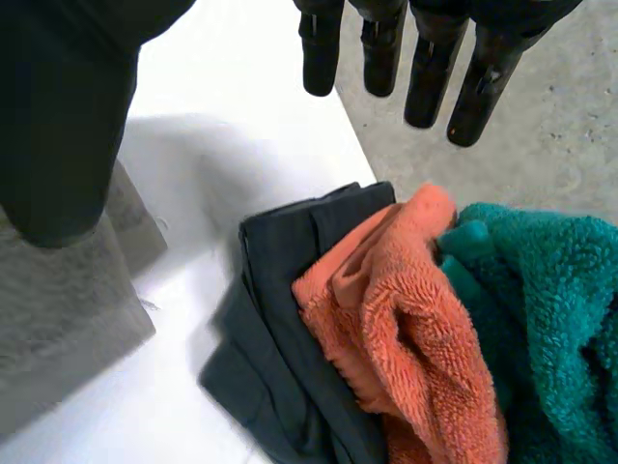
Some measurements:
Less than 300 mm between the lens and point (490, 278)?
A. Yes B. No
A.

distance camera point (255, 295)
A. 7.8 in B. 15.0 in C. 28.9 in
A.

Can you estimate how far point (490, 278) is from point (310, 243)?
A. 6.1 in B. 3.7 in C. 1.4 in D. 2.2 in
B.

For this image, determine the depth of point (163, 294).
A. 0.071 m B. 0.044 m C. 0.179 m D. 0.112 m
C.

